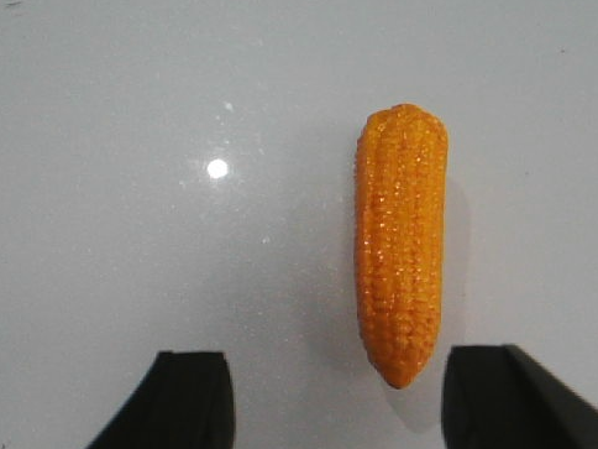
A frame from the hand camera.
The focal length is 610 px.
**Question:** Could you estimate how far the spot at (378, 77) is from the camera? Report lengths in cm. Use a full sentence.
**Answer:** The distance from the camera to the spot at (378, 77) comes out to 35.6 cm.

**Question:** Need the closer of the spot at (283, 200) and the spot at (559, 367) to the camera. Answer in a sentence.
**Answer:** Measured from the camera, the closer of the spot at (283, 200) and the spot at (559, 367) is the spot at (559, 367).

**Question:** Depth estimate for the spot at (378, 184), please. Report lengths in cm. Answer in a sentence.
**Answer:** Relative to the camera, the spot at (378, 184) sits at a depth of 27.6 cm.

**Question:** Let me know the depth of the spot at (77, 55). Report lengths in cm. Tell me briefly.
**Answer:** The spot at (77, 55) sits 38.7 cm from the camera.

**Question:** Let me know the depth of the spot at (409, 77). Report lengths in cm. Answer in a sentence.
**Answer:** Measured from the camera, the spot at (409, 77) is 35.4 cm away.

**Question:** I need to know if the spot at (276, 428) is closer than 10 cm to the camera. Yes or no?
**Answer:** no

